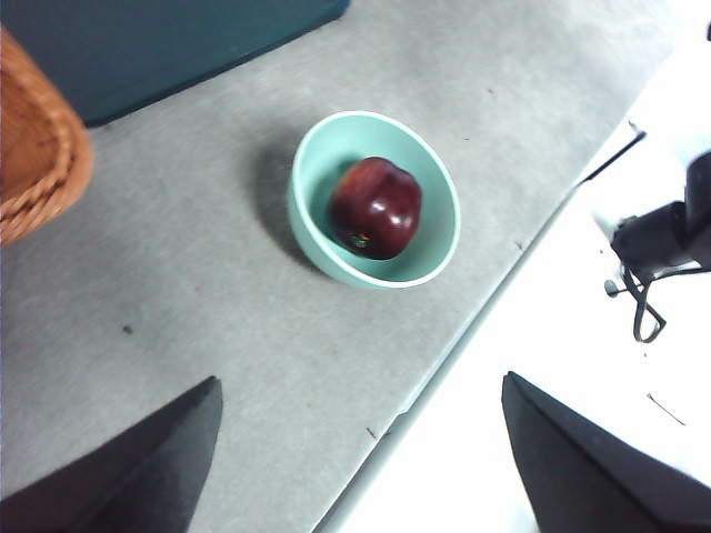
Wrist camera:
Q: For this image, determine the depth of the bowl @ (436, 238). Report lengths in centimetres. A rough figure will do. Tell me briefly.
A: From the viewpoint of this photo, the bowl @ (436, 238) is 35 cm away.
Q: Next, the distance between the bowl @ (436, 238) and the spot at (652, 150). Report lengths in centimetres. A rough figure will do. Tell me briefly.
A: Between the bowl @ (436, 238) and the spot at (652, 150), the distance is 41 cm.
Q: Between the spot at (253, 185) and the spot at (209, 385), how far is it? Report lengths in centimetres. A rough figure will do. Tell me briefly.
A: distance from the spot at (209, 385) to the spot at (253, 185) is roughly 24 cm
